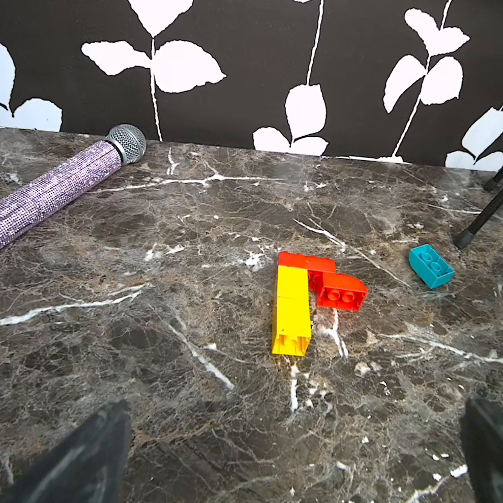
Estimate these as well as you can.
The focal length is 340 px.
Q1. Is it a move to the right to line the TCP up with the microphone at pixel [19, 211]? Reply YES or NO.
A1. NO

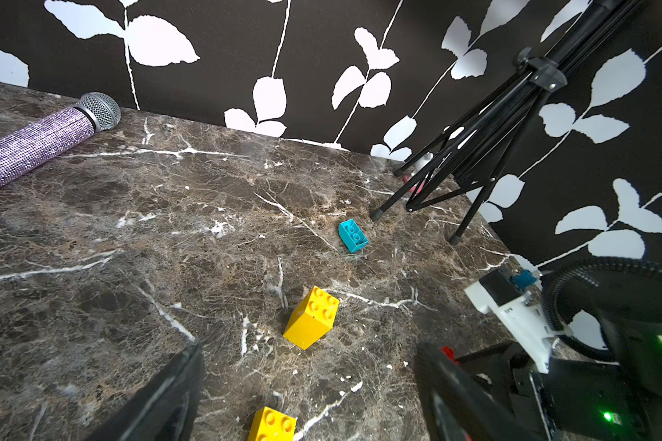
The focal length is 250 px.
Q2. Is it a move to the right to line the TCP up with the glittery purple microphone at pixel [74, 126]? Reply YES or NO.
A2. NO

